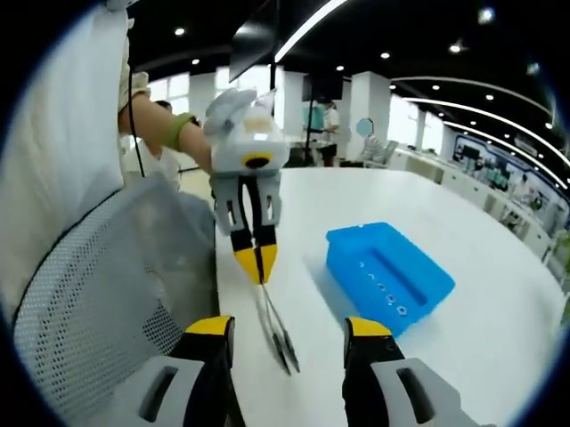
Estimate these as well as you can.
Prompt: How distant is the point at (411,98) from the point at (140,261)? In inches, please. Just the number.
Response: 245.4

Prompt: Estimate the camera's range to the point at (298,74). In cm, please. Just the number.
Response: 331.0

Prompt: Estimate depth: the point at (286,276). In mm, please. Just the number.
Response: 255

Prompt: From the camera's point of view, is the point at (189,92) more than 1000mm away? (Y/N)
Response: Y

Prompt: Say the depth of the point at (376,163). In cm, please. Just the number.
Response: 201.7

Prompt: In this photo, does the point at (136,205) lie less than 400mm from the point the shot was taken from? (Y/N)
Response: Y

